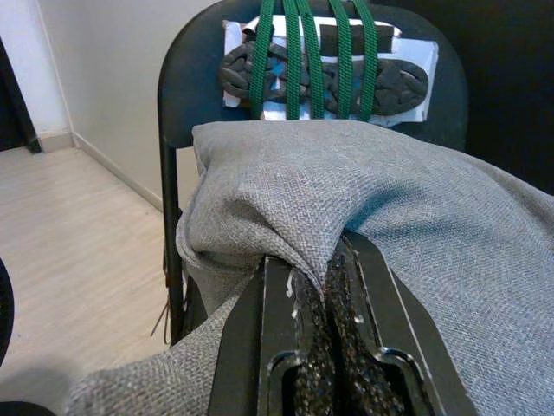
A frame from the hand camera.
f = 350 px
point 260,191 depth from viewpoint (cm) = 9.9
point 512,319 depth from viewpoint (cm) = 9.6
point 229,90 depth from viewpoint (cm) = 41.3
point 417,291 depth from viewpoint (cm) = 9.6
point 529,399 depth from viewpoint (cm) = 7.8
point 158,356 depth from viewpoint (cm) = 7.6
